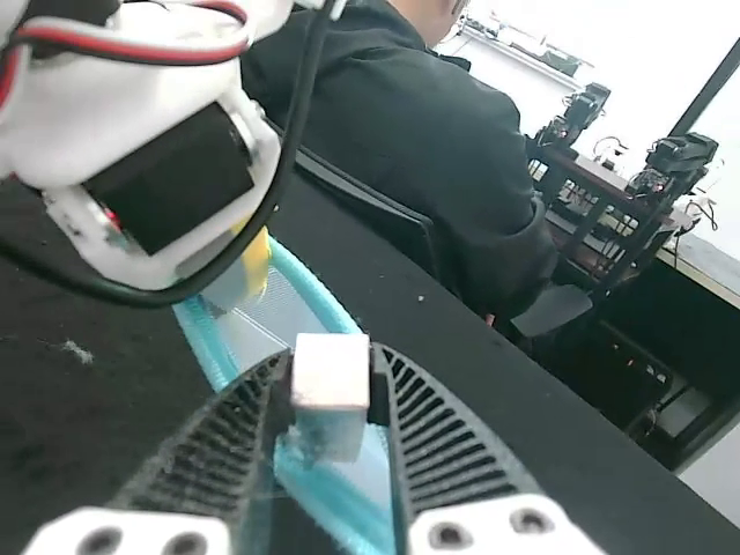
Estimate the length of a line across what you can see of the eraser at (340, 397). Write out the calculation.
True span ≈ 1.8 cm
Opposite edges: (290, 397), (370, 397)
Span in the image = 370 − 290 = 80 px
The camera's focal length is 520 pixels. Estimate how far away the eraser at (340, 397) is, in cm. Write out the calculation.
Distance from the camera = focal length × true span / span in the image = 520 × 1.8 / 80 = 11.7 cm
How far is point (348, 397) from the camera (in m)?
0.119
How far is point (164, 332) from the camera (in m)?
0.299
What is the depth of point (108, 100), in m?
0.106
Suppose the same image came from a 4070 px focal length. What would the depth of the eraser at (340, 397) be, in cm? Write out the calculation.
Distance from the camera = focal length × true span / span in the image = 4070 × 1.8 / 80 = 91.6 cm
